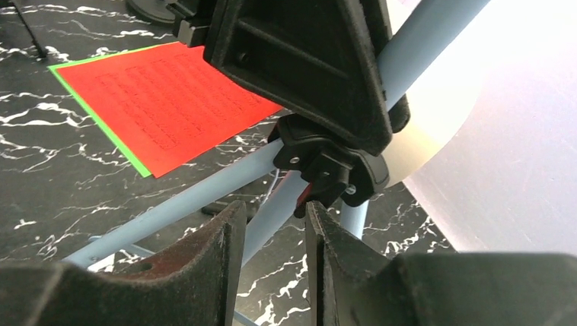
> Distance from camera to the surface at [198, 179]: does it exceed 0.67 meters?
no
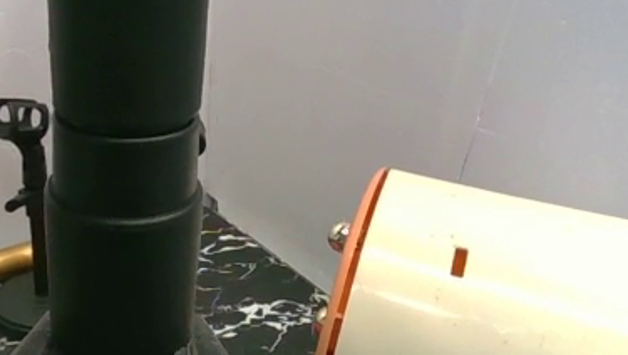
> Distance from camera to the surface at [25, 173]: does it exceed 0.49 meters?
yes
